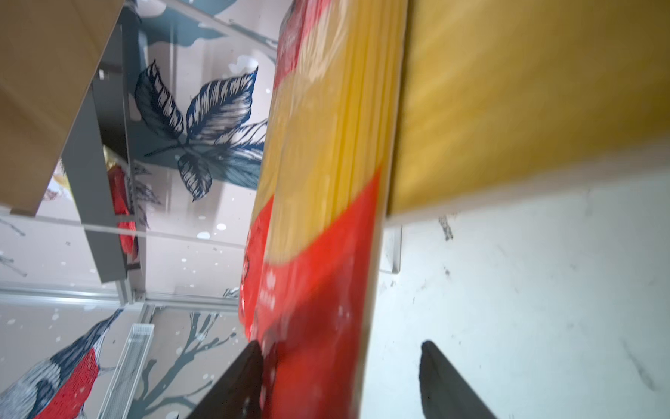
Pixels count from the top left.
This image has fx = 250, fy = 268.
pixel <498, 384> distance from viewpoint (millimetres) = 187
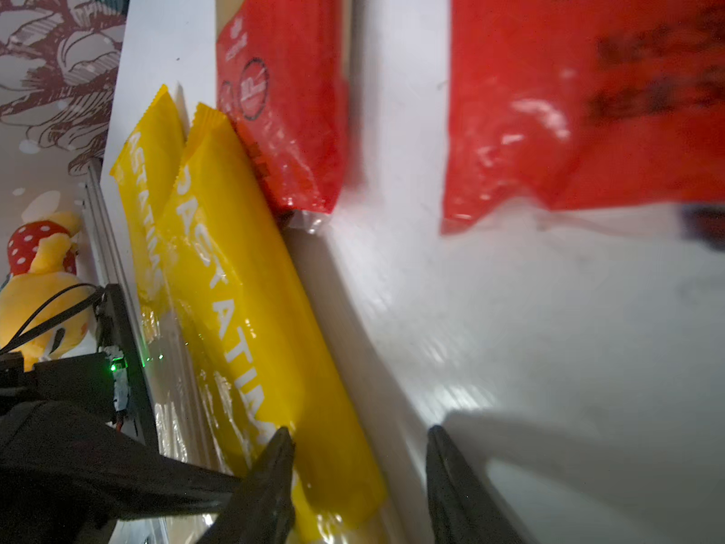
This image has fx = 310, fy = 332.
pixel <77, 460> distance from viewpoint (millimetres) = 103
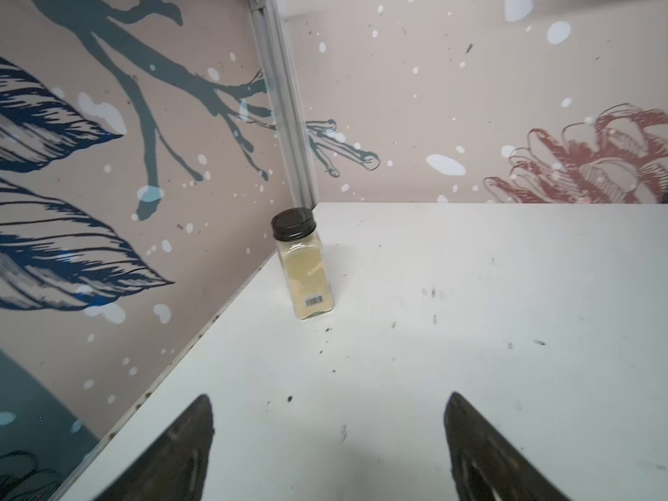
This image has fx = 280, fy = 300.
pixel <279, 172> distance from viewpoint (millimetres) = 533
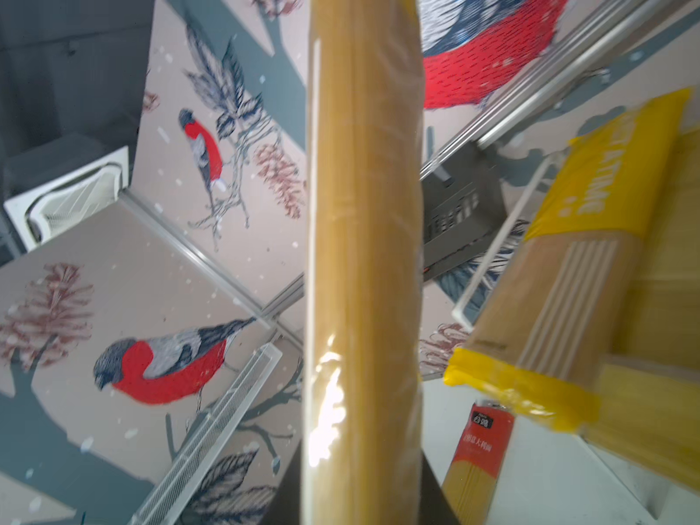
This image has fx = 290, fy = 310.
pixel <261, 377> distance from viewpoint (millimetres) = 839
